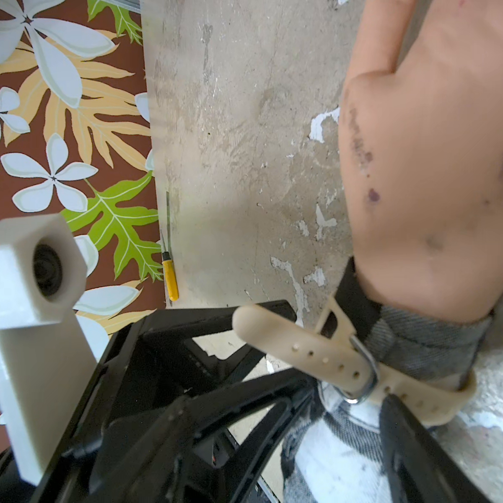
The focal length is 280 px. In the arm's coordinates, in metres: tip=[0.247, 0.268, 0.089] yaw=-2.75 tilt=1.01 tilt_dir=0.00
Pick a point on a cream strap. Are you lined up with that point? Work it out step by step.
Cream strap: at (317, 355)
Spot straight below the gripper: (334, 389)
Gap right in the picture ≈ 0.004 m
Gap up in the picture ≈ 0.019 m
Picture right, in the arm's axes = (cos(yaw), sin(yaw)) = (cos(-2.75), sin(-2.75)) = (-0.924, -0.382)
Picture up, in the arm's axes = (-sin(yaw), cos(yaw)) = (0.382, -0.924)
Move = gap right × picture right + gap up × picture up = 0.004 × (-0.924, -0.382) + 0.019 × (0.382, -0.924) = (0.004, -0.019) m
New position = tip + move = (0.247, 0.268) + (0.004, -0.019) = (0.251, 0.249) m
Length of the move = √(0.004² + (-0.019)²) = 0.019 m
Lined up (within 0.02 m)? 0.019 < 0.02, so yes
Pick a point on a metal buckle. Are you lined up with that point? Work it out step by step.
Metal buckle: at (359, 348)
Spot straight below the gripper: (334, 389)
Gap right in the picture ≈ 0.010 m
Gap up in the picture ≈ 0.020 m
Picture right, in the arm's axes = (cos(yaw), sin(yaw)) = (cos(-2.75), sin(-2.75)) = (-0.924, -0.382)
Picture up, in the arm's axes = (-sin(yaw), cos(yaw)) = (0.382, -0.924)
Move = gap right × picture right + gap up × picture up = 0.010 × (-0.924, -0.382) + 0.020 × (0.382, -0.924) = (-0.002, -0.022) m
New position = tip + move = (0.247, 0.268) + (-0.002, -0.022) = (0.245, 0.246) m
Length of the move = √((-0.002)² + (-0.022)²) = 0.022 m
Lined up (within 0.02 m)? 0.022 ≥ 0.02, so no
